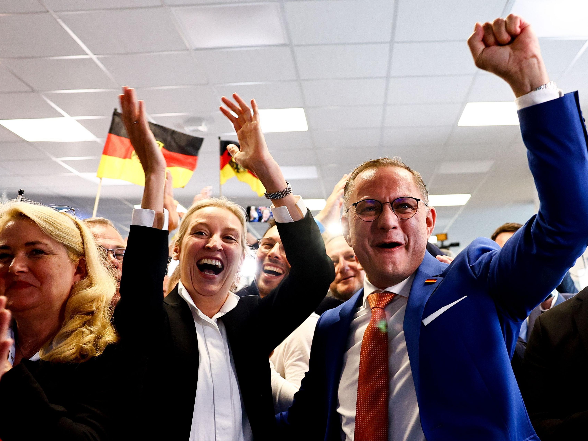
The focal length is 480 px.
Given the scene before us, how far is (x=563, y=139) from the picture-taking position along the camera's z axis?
100 cm

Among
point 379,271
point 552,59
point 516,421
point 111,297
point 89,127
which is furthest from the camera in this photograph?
point 89,127

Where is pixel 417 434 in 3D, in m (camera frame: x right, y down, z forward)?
(0.30, 0.52, 1.17)

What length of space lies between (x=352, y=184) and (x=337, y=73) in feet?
9.95

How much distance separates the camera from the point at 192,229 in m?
1.79

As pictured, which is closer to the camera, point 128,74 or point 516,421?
point 516,421

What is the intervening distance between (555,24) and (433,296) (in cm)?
334

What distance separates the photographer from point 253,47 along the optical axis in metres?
3.95

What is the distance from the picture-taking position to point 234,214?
6.08ft

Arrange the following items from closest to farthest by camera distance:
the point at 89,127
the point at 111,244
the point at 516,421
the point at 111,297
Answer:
1. the point at 516,421
2. the point at 111,297
3. the point at 111,244
4. the point at 89,127

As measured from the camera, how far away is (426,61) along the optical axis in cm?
414

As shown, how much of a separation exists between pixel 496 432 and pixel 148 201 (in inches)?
42.9

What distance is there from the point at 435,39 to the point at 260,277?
242 centimetres

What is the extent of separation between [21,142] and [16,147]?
26cm

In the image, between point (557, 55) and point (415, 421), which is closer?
point (415, 421)

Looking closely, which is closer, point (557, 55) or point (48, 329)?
point (48, 329)

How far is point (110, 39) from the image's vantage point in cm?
385

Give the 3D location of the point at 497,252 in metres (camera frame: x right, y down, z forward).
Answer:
(0.52, 0.08, 1.22)

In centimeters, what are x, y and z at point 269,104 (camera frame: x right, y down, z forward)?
(-25, -119, 497)

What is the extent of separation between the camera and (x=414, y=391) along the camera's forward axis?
1.23 m

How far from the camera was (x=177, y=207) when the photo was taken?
3344 mm

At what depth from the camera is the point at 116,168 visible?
177 inches

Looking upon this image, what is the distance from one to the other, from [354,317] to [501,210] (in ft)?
30.5
